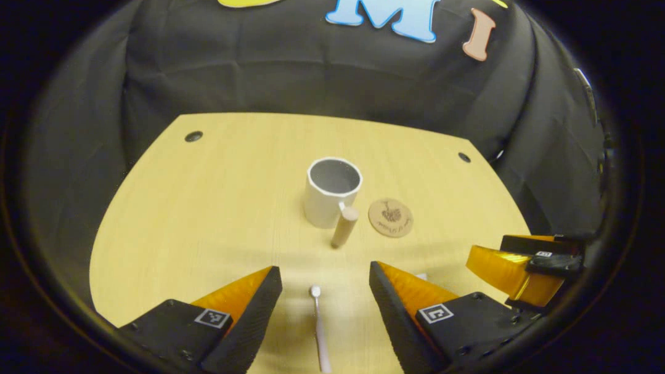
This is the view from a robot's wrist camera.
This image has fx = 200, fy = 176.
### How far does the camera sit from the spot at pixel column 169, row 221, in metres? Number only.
0.272

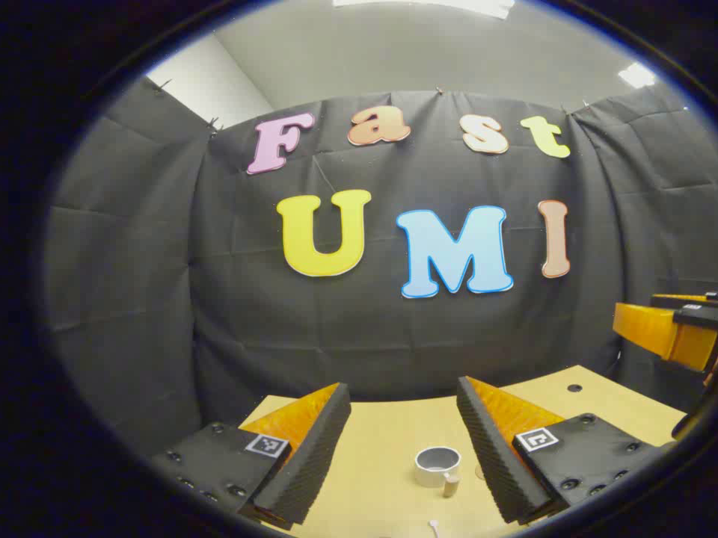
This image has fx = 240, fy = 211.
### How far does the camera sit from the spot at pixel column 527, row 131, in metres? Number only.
0.640

